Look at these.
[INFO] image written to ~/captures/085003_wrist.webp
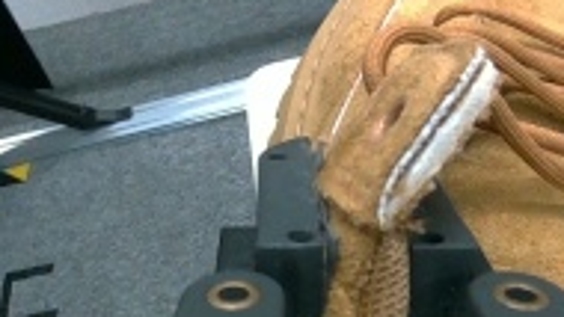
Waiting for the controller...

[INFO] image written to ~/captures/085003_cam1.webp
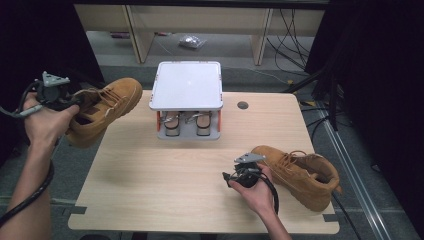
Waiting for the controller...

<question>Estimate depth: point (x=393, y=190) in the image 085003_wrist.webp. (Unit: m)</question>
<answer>approx. 0.09 meters</answer>
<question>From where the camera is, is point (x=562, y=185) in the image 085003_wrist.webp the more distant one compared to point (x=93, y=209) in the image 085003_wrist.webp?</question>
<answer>no</answer>
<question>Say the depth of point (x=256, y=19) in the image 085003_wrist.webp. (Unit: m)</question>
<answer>approx. 1.61 meters</answer>
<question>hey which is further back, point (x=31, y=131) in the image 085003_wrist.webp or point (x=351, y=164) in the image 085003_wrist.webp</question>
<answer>point (x=31, y=131) in the image 085003_wrist.webp</answer>
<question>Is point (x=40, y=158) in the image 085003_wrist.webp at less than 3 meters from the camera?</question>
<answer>yes</answer>
